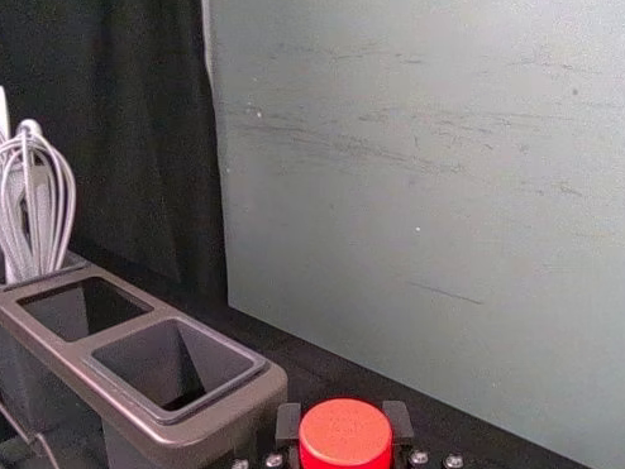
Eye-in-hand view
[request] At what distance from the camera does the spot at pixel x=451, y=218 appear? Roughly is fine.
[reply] approx. 70 centimetres
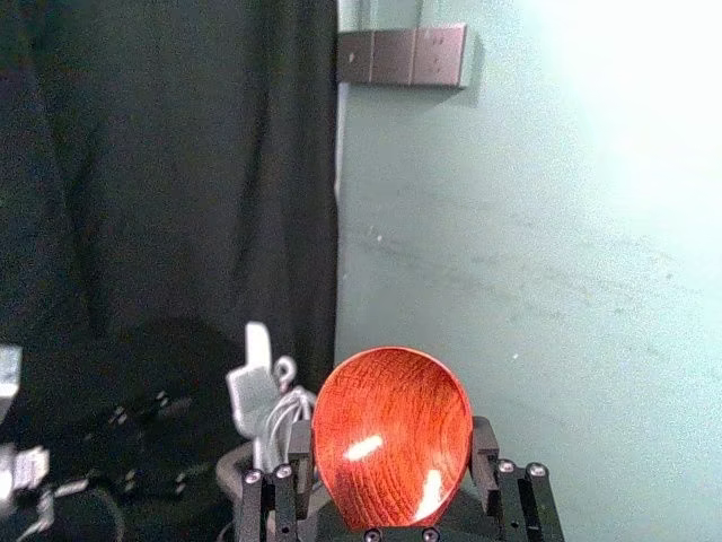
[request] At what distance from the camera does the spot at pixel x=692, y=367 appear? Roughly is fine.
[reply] approx. 61 centimetres
